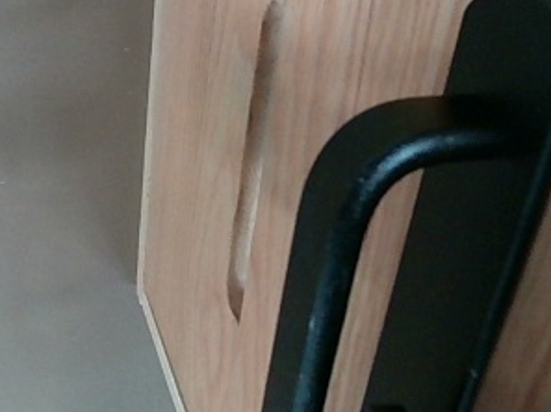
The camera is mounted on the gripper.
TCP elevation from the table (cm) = 23.8
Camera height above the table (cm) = 35.5
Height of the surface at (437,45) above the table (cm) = 23.5
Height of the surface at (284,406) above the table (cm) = 26.4
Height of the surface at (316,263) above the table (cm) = 26.5
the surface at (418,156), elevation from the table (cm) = 26.7
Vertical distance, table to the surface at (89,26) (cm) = 0.0
